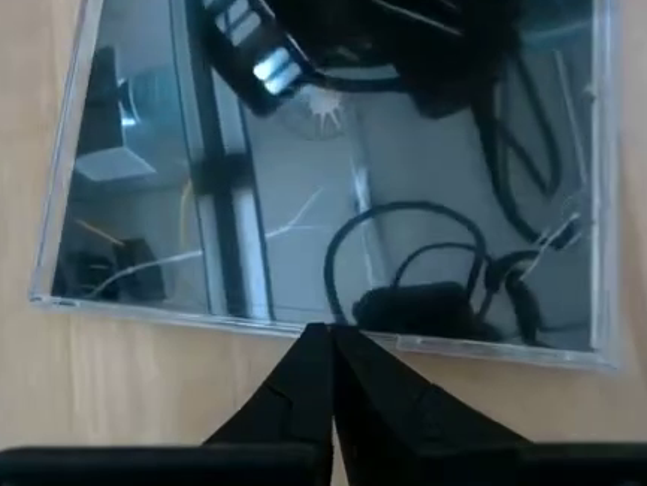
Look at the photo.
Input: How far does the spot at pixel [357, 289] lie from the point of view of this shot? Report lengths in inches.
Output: 5.0 inches, roughly.
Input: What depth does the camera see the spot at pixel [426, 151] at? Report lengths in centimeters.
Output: It's roughly 13.3 centimeters from the lens.
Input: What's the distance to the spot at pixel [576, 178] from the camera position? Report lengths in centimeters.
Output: 12.8 centimeters from the camera.
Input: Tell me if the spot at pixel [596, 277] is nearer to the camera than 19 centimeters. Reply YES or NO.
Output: YES
